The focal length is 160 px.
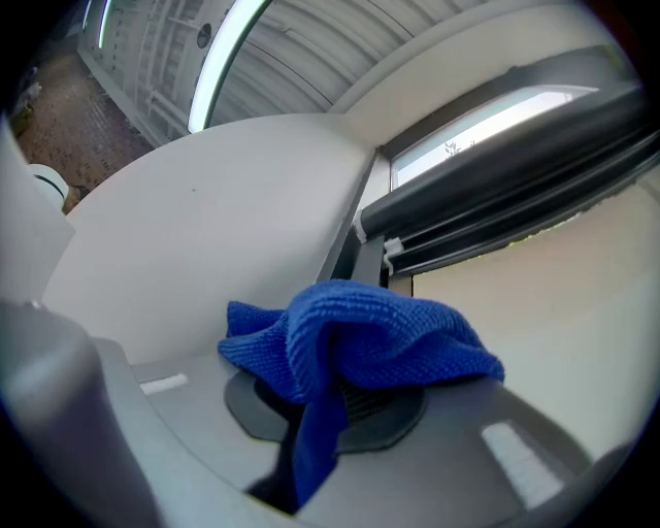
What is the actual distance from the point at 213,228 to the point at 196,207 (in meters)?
0.032

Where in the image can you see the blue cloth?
(352, 345)

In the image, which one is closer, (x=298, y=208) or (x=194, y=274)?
(x=194, y=274)

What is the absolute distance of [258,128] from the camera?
230 millimetres

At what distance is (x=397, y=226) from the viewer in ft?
0.522

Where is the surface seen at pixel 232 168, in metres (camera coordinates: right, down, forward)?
(-0.133, -0.127, 0.176)

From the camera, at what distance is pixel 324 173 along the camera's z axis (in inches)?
12.61

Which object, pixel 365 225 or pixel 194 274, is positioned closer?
pixel 194 274

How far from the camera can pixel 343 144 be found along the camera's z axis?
471 mm

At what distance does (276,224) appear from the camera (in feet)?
0.657

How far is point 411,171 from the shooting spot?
0.708m

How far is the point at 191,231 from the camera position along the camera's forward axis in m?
0.126

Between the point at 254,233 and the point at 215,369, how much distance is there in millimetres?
149

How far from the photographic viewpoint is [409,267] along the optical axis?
147 millimetres

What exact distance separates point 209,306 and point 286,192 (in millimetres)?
190

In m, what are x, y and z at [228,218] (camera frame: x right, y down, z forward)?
(-0.116, -0.049, 0.158)

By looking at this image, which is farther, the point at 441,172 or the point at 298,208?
the point at 298,208

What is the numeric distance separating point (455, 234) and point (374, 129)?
3.114 ft
